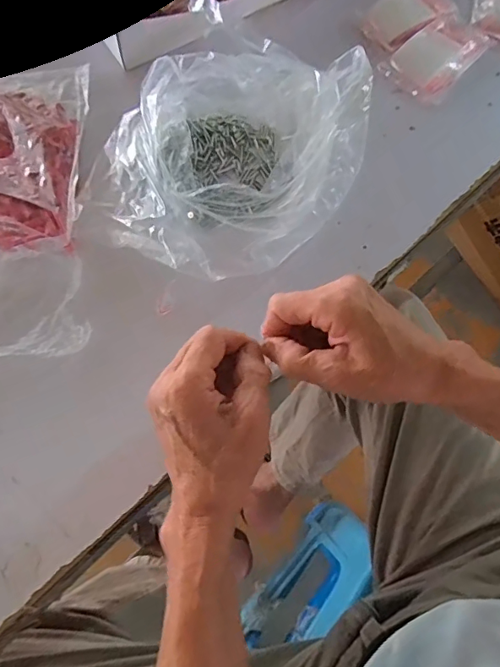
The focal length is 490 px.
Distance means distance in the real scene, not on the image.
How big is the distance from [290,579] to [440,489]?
43.1cm

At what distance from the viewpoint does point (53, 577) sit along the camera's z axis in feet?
1.186

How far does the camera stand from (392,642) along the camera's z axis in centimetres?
36.9

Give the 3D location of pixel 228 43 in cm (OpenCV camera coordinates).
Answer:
(-2.2, -29.2, 49.0)

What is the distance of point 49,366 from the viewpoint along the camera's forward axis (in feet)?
1.338

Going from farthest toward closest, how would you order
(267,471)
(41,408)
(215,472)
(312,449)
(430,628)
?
(267,471), (312,449), (41,408), (430,628), (215,472)

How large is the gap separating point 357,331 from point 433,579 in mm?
281

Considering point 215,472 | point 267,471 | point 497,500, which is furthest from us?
point 267,471

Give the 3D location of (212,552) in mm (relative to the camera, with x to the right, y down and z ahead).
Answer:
(-23, 131, 299)

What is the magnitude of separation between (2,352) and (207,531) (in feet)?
0.772

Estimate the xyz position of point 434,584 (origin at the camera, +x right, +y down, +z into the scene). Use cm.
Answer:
(16.4, 22.2, 44.0)

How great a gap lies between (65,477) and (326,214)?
0.316 m

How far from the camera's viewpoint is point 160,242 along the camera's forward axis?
1.404 feet

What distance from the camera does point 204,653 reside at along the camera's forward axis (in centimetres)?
28.6

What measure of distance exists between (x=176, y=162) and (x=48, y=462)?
0.276m

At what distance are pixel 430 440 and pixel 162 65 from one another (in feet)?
1.476

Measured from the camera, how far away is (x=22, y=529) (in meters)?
0.374

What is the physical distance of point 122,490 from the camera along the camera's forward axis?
0.387 meters

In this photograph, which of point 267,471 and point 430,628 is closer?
point 430,628

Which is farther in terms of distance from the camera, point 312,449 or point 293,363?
point 312,449

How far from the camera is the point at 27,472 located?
1.270ft

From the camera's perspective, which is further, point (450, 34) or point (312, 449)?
point (312, 449)

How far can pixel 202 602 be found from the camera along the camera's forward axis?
290mm
